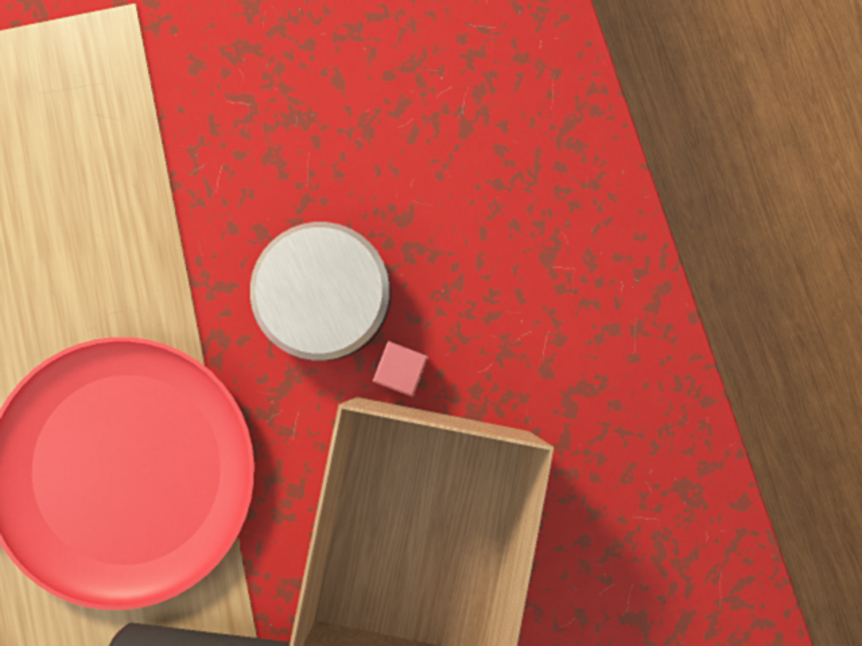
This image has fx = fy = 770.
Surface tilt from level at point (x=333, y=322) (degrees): 0
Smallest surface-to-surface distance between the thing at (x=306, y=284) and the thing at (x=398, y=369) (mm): 9
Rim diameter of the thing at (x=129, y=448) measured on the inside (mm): 162
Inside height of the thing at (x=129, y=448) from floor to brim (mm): 13
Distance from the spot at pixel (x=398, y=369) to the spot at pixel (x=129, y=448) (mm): 180
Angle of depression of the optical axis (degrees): 87
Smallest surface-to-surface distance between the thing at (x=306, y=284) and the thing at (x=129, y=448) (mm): 42
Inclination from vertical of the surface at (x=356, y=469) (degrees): 90
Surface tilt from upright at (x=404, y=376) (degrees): 90
